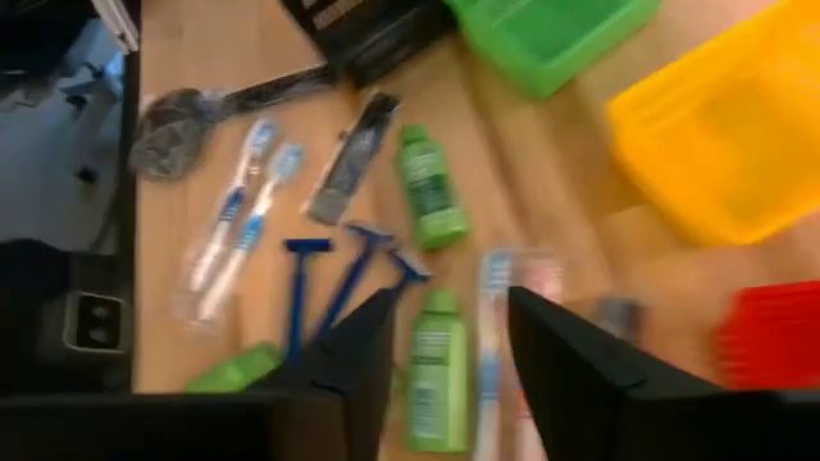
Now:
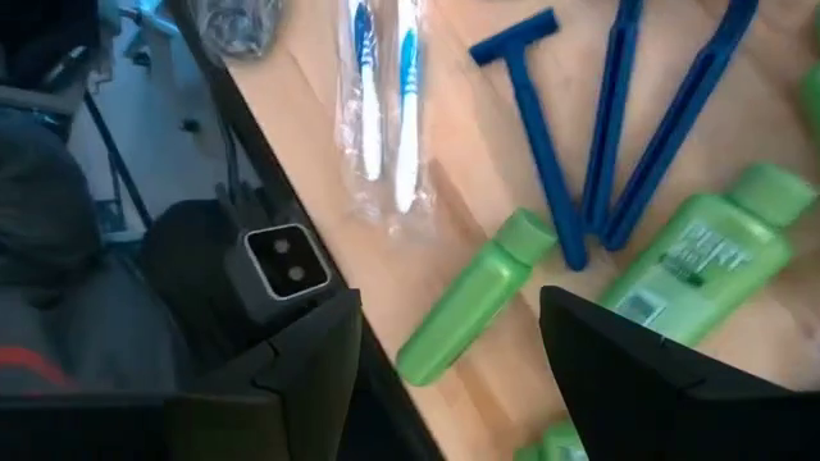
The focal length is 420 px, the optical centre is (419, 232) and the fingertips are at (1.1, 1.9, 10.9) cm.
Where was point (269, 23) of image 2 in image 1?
[181, 167]
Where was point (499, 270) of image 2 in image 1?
[231, 378]
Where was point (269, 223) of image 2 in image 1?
[100, 291]
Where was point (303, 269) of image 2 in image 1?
[105, 333]
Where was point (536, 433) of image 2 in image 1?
out of view
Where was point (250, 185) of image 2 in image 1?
[105, 254]
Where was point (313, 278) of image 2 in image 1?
[108, 342]
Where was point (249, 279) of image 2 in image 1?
[55, 326]
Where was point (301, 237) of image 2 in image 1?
[117, 309]
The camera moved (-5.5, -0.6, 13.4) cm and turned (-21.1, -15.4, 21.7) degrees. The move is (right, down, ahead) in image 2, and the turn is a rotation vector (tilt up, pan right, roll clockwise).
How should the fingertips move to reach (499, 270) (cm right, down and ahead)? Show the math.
In image 1: (231, 378)
Lens distortion: small
Corrected for the turn = (231, 378) rotated by (21.1, 15.4, -21.7) degrees = (392, 247)
Parallax in x = 392 − 499 = -107 px
Pixels from centre = 392 − 419 = -27 px
Depth = (focal length × move right − pixels from centre × move ahead) / parallax = (420 × (-5.5) − (-27) × 13.4) / (-107) = (-2310 − (-361.8)) / (-107) = -1948.2 / (-107) = 18.2 cm
Right of the camera = (x − centre x) × depth / focal length = (499 − 419) × 18.2 / 420 = 3.5 cm
Down from the camera = (y − centre y) × depth / focal length = (270 − 232) × 18.2 / 420 = 1.6 cm
From the fingertips = (right, down, depth) − fingertips = (3.5, 1.6, 18.2) − (1.1, 1.9, 10.9) = (2.4, -0.3, 7.3) cm
Between the fingers? no
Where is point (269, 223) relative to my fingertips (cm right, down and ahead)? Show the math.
In image 1: (100, 291)
Lens distortion: small
Corrected for the turn = (100, 291) rotated by (21.1, 15.4, -21.7) degrees = (264, 218)
Parallax in x = 264 − 269 = -5 px, too small to triangulate
Depth ≈ 23.7 cm
Right of the camera = (x − centre x) × depth / focal length = (269 − 419) × 23.7 / 420 = -8.5 cm
Down from the camera = (y − centre y) × depth / focal length = (223 − 232) × 23.7 / 420 = -0.5 cm
From the fingertips = (right, down, depth) − fingertips = (-8.5, -0.5, 23.7) − (1.1, 1.9, 10.9) = (-9.6, -2.4, 12.8) cm
Between the fingers? no
